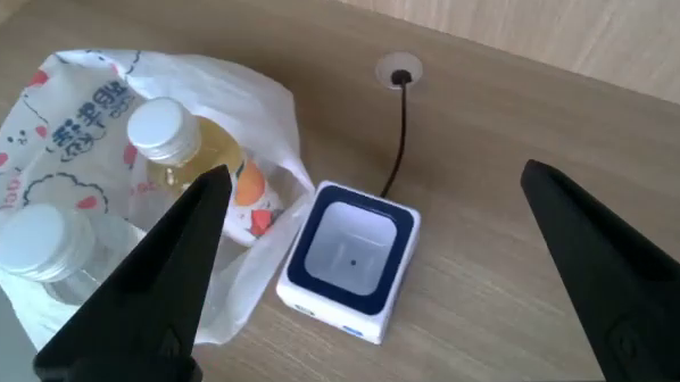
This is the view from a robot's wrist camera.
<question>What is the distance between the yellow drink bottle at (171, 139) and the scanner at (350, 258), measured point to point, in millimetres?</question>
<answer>161</answer>
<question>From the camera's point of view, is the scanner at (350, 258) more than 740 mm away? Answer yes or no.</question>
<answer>no</answer>
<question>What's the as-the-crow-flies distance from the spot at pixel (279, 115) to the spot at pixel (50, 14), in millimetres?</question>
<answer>464</answer>
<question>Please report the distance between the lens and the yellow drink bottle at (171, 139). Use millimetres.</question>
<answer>220</answer>
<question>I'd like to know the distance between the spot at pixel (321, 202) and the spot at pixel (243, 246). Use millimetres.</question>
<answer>101</answer>
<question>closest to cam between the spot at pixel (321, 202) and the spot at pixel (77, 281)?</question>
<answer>spot at pixel (77, 281)</answer>
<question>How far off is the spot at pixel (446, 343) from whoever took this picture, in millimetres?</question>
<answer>322</answer>
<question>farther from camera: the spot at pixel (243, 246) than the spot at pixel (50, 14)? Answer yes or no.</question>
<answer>no</answer>
